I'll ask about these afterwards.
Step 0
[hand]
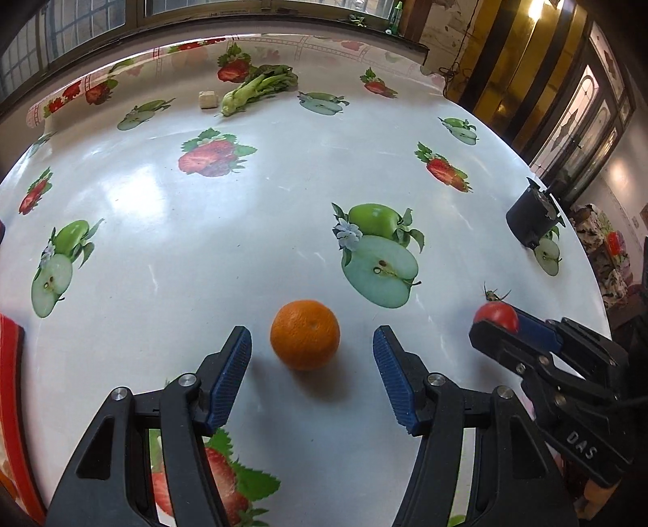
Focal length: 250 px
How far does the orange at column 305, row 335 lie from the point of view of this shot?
4.3 inches
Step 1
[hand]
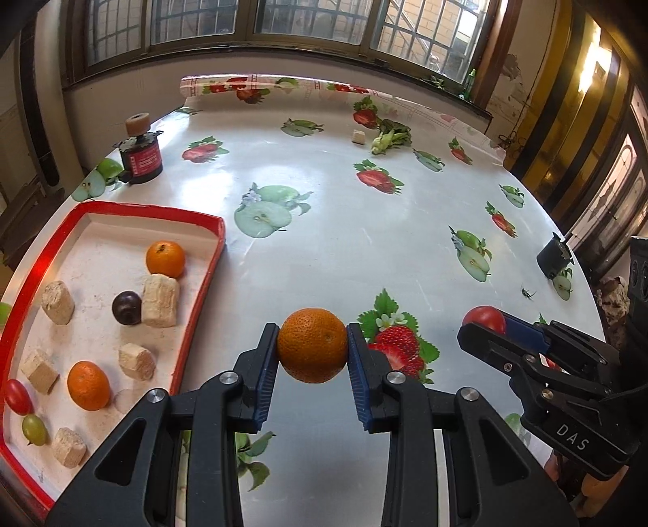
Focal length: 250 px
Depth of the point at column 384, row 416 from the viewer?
2.6 inches
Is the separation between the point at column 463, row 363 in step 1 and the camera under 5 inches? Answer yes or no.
no
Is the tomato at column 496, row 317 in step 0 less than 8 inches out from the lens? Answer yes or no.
yes
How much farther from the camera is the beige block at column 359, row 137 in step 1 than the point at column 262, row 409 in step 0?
11.7 inches
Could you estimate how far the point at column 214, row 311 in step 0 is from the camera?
5.3 inches
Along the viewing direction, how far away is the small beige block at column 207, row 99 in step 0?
9.8 inches
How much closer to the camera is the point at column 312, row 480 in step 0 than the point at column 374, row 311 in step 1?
4.5 inches
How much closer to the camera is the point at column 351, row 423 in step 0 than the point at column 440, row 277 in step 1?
5.2 inches
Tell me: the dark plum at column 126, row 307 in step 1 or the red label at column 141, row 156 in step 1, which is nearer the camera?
the dark plum
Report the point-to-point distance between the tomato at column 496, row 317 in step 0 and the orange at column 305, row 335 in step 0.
4.2 inches
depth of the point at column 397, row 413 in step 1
2.6 inches
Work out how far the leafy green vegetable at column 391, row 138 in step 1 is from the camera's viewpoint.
16.2 inches
